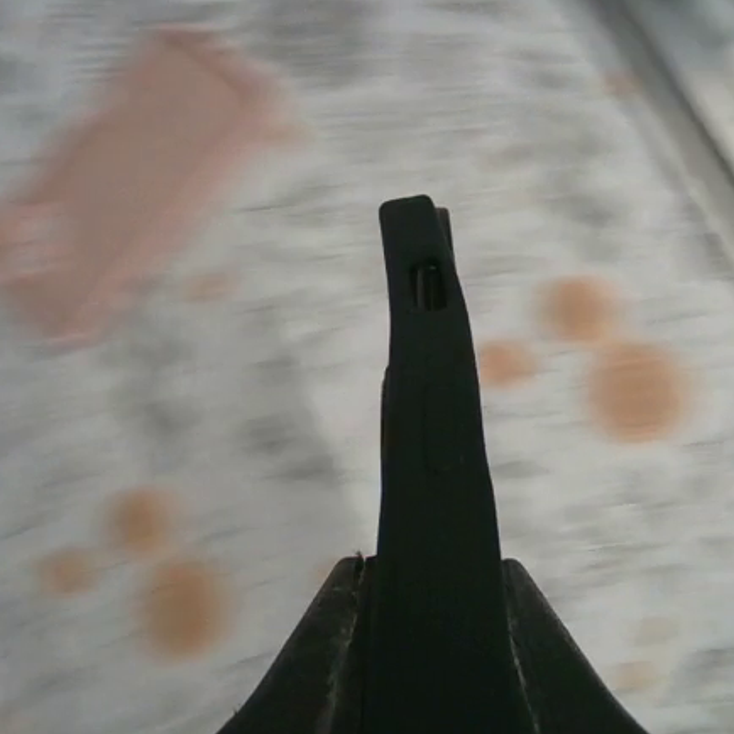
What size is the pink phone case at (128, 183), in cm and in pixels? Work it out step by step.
Real size ≈ 15.5 cm
Endpoints: (21, 311), (236, 57)
Size in pixels = sqrt((236 - 21)^2 + (311 - 57)^2) = 333 px
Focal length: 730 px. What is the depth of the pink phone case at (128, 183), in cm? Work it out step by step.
Depth = focal length * real size / size in pixels = 730 * 15.5 / 333 = 34.0 cm
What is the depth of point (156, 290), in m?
0.329
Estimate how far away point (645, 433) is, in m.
0.288
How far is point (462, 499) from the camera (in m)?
0.080
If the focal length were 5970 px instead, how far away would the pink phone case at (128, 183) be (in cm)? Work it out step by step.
Depth = focal length * real size / size in pixels = 5970 * 15.5 / 333 = 277.9 cm
